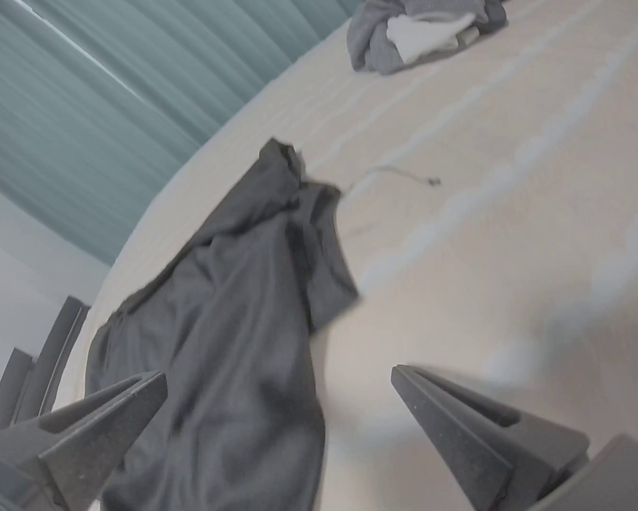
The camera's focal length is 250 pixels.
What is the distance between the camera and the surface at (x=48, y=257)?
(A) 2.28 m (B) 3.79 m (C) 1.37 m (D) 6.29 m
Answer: (C) 1.37 m
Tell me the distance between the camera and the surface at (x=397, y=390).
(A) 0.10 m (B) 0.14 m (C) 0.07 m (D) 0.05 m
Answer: (A) 0.10 m
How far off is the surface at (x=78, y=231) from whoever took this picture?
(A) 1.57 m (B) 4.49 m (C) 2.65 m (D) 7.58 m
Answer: (A) 1.57 m
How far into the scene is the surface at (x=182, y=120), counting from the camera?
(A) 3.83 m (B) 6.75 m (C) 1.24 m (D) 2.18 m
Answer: (C) 1.24 m
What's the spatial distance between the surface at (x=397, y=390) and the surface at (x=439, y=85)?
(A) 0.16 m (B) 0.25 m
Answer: (B) 0.25 m
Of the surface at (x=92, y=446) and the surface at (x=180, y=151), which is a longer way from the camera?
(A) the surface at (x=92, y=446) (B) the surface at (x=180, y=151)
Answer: (B) the surface at (x=180, y=151)
